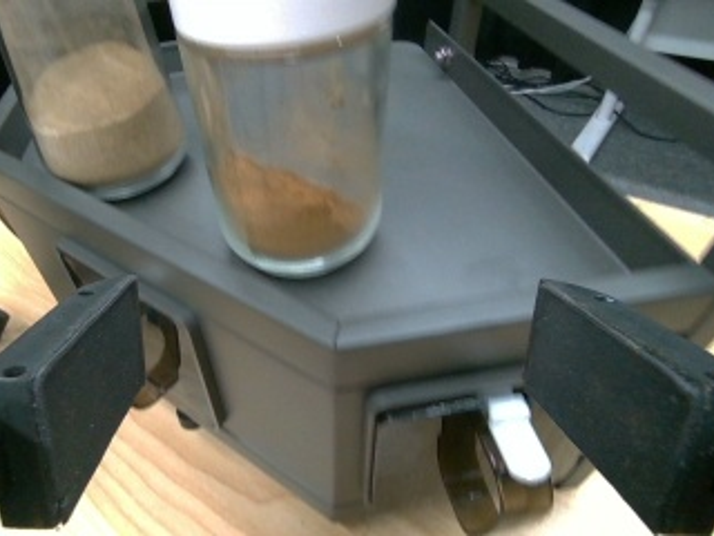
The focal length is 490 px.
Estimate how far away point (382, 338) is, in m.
0.126
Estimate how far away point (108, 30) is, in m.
0.184
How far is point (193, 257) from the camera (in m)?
0.154
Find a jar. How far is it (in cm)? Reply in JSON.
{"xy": [81, 54], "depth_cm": 18.4}
